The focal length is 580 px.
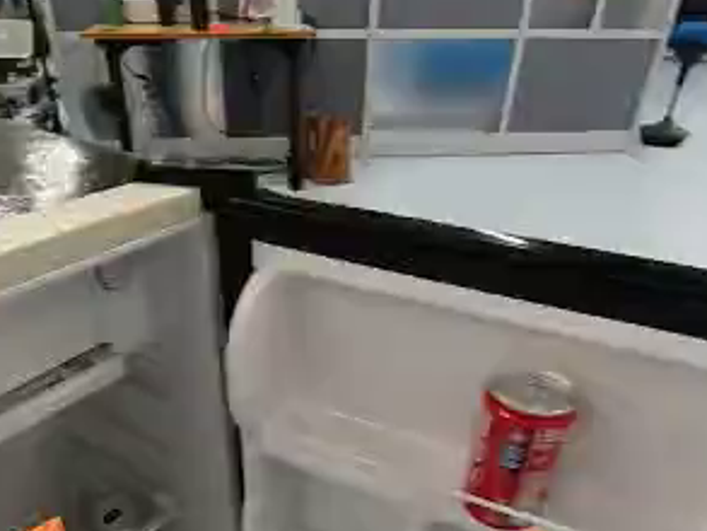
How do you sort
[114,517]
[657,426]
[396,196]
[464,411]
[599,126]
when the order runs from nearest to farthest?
[657,426] → [464,411] → [114,517] → [396,196] → [599,126]

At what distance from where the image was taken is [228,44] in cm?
342.9

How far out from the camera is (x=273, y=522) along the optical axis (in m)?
0.478

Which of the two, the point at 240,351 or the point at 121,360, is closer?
the point at 240,351

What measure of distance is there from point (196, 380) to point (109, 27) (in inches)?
114.84

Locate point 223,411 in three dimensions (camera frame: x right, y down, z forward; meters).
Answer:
(-0.124, 0.137, 0.528)

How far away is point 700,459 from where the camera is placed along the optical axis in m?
0.353

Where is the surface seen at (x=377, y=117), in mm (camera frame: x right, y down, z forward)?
(132, -851, 3842)

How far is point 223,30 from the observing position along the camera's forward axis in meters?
2.930

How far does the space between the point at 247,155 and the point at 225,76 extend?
0.431 meters

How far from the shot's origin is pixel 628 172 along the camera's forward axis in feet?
12.484

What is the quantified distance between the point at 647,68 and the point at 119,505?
13.809 ft

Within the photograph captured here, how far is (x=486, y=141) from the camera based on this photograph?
404.5cm

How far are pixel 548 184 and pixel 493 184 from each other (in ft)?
1.064

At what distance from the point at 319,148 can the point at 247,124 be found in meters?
0.492

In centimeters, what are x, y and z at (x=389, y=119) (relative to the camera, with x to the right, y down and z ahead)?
(20.6, -84.0, 386.5)

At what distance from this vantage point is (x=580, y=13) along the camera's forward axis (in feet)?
12.639

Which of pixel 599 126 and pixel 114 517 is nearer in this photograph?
pixel 114 517

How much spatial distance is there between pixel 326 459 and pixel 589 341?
0.648ft

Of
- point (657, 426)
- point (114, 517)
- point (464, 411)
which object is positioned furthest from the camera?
point (114, 517)

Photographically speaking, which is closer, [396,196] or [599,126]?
[396,196]

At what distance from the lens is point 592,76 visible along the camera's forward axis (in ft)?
13.149

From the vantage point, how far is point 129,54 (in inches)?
133.51
